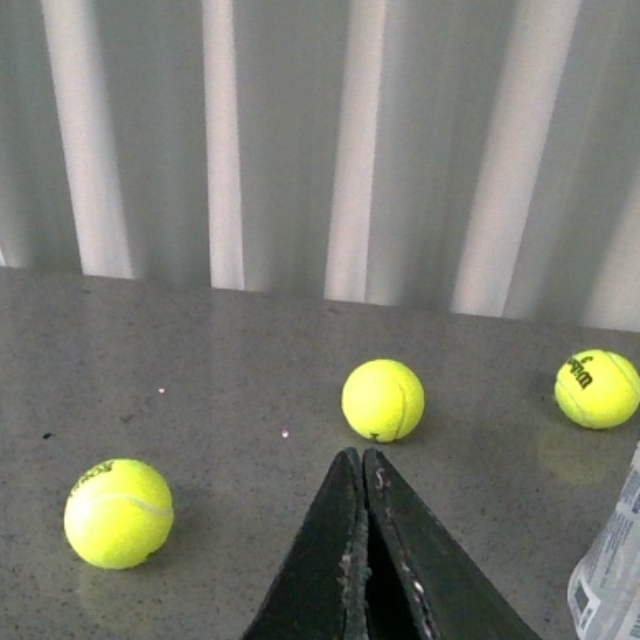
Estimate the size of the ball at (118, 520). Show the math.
Real span: about 6.5 cm
Opposite edges: (118, 459), (118, 568)
Apparent span = 568 - 459 = 109 px
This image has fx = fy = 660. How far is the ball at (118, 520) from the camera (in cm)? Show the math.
Distance from the camera = focal length * real span / apparent span = 660 * 6.5 / 109 = 39.4 cm
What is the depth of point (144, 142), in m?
0.689
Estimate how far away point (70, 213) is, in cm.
75.7
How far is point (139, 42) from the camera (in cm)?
63.4
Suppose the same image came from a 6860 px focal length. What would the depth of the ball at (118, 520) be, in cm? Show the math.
Distance from the camera = focal length * real span / apparent span = 6860 * 6.5 / 109 = 409.1 cm
